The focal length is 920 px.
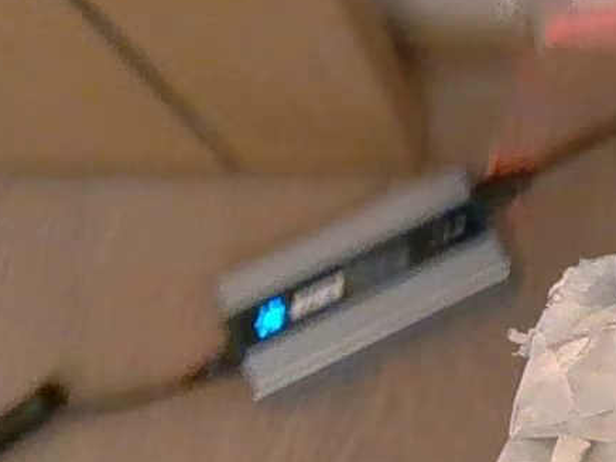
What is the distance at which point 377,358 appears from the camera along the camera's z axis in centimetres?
77.8

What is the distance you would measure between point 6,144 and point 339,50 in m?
0.350

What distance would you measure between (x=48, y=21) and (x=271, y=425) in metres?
0.344

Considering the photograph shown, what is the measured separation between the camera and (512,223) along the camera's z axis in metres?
0.780

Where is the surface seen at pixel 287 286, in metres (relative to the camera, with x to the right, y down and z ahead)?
(-0.014, 0.045, 0.769)

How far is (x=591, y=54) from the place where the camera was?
81.1 cm

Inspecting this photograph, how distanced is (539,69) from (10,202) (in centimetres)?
50.4

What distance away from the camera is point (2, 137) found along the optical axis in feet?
2.812

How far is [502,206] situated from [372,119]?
0.140 m

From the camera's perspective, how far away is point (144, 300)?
867 mm

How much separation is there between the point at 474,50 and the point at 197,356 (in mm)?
363

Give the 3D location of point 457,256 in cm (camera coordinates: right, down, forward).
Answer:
(11.9, 2.0, 73.4)

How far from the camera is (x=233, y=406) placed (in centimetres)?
80.3

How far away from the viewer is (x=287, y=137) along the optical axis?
2.581ft

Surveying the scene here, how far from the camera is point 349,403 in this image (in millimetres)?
771

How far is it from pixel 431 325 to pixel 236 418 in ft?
0.599

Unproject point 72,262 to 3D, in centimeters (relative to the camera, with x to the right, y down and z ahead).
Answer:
(-20.4, 3.1, 90.4)

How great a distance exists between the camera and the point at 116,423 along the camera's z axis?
0.832 metres
